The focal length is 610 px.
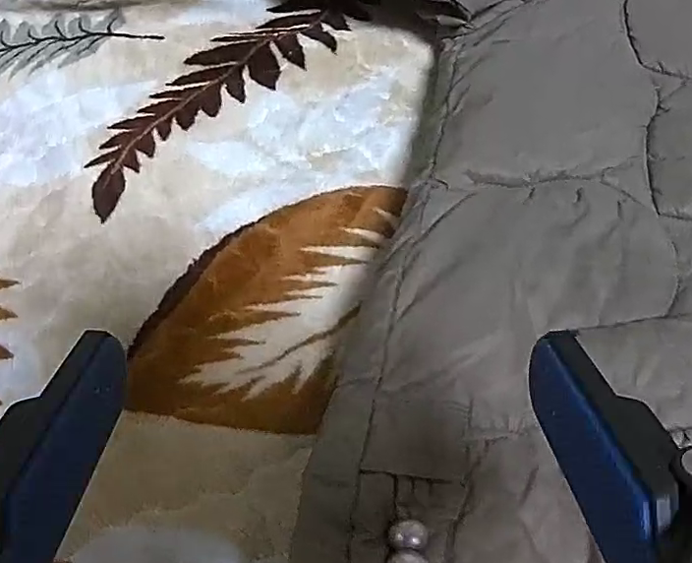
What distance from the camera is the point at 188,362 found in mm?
220

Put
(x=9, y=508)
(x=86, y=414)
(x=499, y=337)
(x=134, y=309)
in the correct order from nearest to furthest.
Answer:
(x=9, y=508), (x=86, y=414), (x=499, y=337), (x=134, y=309)

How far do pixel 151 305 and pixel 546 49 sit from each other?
214mm

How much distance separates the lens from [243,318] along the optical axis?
0.231 meters

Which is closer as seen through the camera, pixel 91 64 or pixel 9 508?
pixel 9 508

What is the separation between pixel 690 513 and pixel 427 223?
6.29 inches

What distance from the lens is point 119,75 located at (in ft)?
0.968

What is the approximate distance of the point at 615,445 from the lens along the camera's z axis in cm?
8.1

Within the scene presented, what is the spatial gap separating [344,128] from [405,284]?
0.364 feet

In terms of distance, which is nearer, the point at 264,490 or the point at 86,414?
the point at 86,414

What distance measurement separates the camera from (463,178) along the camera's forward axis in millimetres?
228

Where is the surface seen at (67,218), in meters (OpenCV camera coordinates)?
(-0.124, -0.025, 0.248)

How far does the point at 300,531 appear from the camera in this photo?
0.163m

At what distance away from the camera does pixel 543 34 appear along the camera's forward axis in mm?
269

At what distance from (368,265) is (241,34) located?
0.154 m

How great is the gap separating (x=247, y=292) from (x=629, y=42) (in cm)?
23.2

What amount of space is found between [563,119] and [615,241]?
6.3 centimetres

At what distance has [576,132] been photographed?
0.244 metres

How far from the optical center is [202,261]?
242 millimetres

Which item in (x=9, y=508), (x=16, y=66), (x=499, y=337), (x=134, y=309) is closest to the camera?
(x=9, y=508)

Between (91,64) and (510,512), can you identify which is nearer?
(510,512)

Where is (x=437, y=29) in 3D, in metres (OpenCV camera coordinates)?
(0.050, -0.132, 0.299)

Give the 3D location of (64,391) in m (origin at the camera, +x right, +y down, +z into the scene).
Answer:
(-0.045, 0.019, 0.091)
